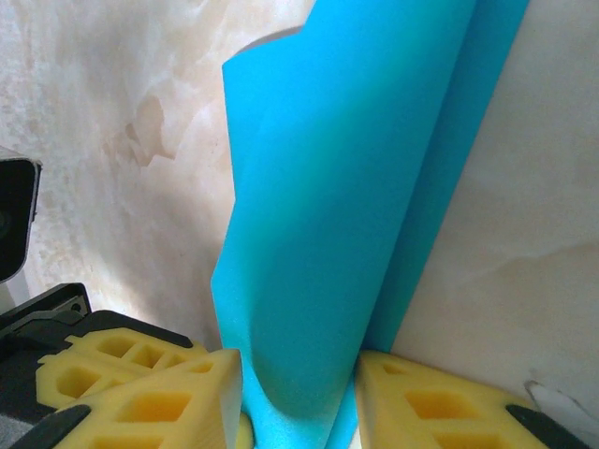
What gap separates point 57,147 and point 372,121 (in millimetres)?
277

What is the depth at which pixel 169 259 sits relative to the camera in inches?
6.48

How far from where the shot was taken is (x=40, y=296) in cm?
15.2

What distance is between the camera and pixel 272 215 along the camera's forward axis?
0.265ft

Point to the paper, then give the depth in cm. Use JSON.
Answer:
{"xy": [357, 187], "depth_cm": 6.9}

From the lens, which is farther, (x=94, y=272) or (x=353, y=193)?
(x=94, y=272)

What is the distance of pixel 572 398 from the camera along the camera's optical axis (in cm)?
6.1

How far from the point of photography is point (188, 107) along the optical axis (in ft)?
0.417

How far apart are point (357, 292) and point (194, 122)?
0.085m

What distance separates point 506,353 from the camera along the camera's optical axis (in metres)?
0.067

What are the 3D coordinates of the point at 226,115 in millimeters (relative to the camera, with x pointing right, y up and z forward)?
(-21, 32, 104)

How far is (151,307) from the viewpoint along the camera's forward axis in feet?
0.637

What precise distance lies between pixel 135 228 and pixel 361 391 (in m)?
0.145

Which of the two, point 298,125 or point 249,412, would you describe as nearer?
point 298,125

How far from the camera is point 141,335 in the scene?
0.131 meters

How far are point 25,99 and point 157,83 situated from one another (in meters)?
0.247

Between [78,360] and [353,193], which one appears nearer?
[353,193]

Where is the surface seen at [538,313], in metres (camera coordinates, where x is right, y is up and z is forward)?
(0.041, -0.015, 0.062)
